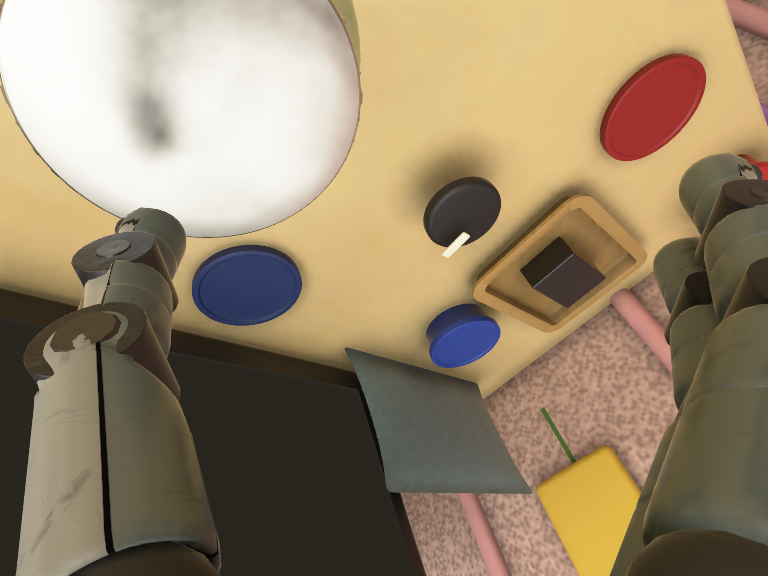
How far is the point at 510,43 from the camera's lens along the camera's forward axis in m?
0.35

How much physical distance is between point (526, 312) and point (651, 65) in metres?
0.30

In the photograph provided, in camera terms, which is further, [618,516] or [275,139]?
[618,516]

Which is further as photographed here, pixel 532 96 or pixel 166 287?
pixel 532 96

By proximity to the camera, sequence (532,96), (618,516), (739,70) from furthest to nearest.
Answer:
(618,516), (739,70), (532,96)

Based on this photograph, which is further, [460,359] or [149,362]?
[460,359]

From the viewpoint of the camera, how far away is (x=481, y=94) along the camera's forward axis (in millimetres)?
372

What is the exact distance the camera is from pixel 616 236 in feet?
1.74

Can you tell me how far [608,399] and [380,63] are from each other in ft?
1.81

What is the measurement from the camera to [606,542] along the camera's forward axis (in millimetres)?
585

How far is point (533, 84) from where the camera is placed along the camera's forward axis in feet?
1.25

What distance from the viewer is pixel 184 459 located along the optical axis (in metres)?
0.07

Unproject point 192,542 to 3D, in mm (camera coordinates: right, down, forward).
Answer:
(-24, 32, 57)

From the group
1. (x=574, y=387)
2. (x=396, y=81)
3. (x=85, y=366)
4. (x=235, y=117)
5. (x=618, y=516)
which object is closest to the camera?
(x=85, y=366)

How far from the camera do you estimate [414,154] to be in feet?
1.29

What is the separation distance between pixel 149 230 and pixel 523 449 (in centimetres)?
70.9

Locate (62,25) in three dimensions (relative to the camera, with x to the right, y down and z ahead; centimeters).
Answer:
(-8.3, -6.7, 11.8)

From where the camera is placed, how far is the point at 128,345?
79 mm

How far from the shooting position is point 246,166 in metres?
0.16

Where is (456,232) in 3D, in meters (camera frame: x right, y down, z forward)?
(0.064, -0.049, 0.405)

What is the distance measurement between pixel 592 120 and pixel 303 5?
373 mm

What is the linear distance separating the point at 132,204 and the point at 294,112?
6.4 cm

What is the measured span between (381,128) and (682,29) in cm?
26.8
